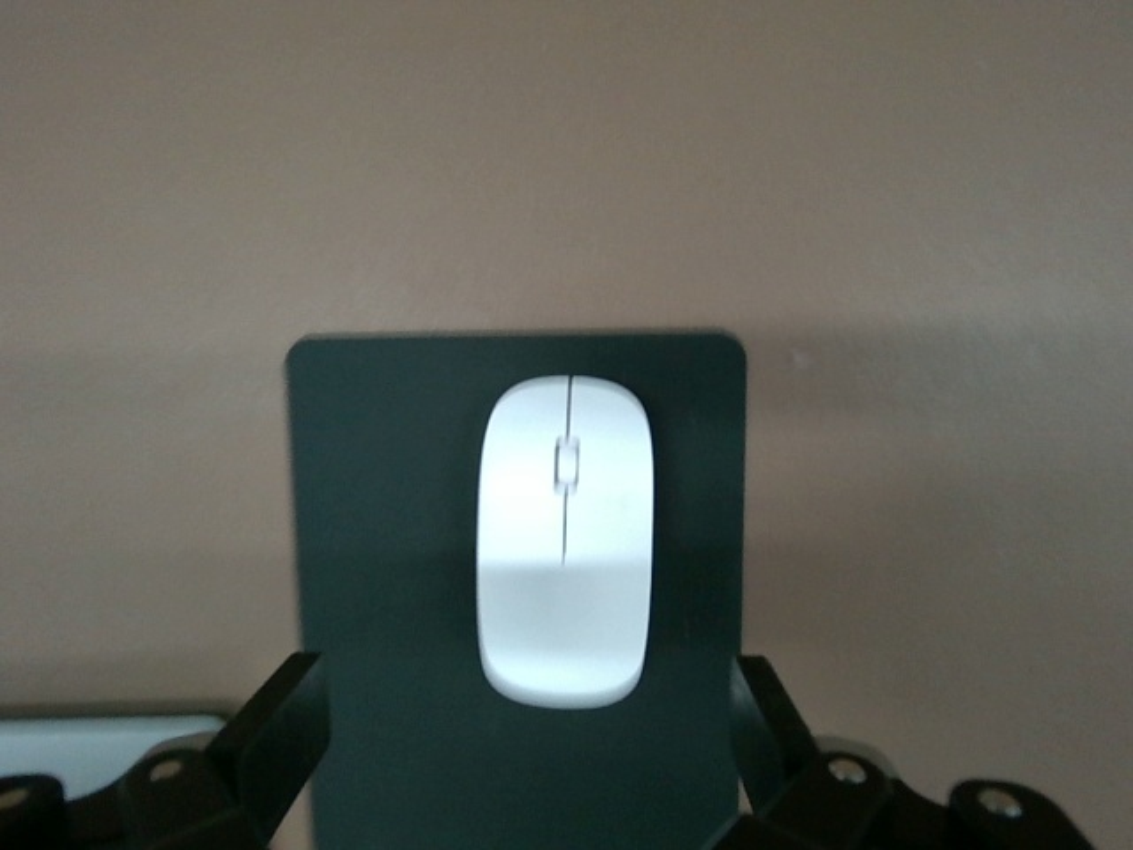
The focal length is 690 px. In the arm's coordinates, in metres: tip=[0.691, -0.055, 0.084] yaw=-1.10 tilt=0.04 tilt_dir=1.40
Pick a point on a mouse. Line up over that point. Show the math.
Mouse: pixel (567, 540)
Where the gripper would land: (548, 603)
Offset right in the image: about 0.008 m
Offset up in the image: about 0.022 m
Image right, in the arm's axes = (cos(yaw), sin(yaw)) = (cos(-1.10), sin(-1.10)) = (0.454, -0.891)
Image up, in the arm's axes = (-sin(yaw), cos(yaw)) = (0.891, 0.454)
Move = offset right * image right + offset up * image up = 0.008 * (0.454, -0.891) + 0.022 * (0.891, 0.454) = (0.023, 0.003) m
New position = tip + move = (0.691, -0.055) + (0.023, 0.003) = (0.714, -0.052) m
Distance to move = sqrt(0.023^2 + 0.003^2) = 0.023 m
Lined up before the move (within 0.02 m)? 0.023 >= 0.02, so no
